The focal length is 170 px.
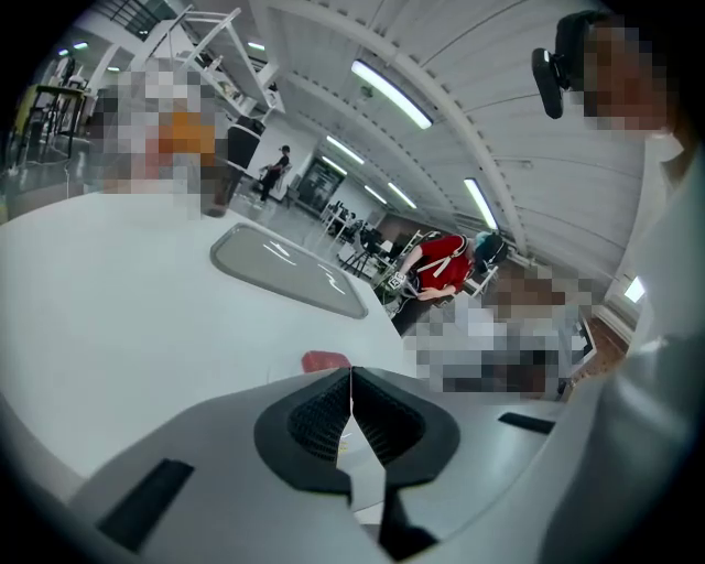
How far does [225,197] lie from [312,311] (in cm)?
35.5

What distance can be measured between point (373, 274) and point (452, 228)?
282.3 cm

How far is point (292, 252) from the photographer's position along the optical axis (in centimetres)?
45.1

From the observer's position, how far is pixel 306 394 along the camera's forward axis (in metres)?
0.068

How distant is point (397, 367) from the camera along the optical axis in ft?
1.001

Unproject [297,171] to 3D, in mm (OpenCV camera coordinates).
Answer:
(-1747, -3627, 4639)

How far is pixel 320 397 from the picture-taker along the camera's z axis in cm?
7.0

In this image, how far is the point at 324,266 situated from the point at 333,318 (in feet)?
0.813

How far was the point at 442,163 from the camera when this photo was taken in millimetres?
2513

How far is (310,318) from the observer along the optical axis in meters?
0.271

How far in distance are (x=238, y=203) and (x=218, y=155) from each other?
354.2 cm

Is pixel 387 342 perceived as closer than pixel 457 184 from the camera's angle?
Yes

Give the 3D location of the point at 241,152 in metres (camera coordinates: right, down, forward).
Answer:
(-0.248, -0.294, 0.275)

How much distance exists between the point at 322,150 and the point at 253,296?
6.054 meters

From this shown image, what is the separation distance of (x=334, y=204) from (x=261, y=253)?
212.50 inches

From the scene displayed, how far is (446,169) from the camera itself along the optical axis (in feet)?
8.406

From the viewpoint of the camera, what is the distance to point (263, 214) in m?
3.212

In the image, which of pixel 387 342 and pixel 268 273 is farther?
pixel 387 342

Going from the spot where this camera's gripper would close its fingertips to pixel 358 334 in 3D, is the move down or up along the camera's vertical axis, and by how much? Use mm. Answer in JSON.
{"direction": "down", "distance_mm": 49}

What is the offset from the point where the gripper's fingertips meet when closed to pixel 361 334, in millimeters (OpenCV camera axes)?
(12, 52, 222)

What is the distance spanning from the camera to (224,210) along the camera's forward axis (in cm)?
34.8

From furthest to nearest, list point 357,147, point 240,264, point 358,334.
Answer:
point 357,147 → point 358,334 → point 240,264

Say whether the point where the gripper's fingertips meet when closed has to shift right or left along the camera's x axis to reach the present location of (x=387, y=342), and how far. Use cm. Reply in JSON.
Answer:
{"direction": "right", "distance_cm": 7.3}

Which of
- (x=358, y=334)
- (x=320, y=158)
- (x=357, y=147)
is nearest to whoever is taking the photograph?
(x=358, y=334)

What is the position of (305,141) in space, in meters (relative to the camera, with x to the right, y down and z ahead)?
(-1.454, -4.455, 4.180)

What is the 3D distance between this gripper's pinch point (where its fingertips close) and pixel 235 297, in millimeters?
196

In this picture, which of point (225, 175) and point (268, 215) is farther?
point (268, 215)
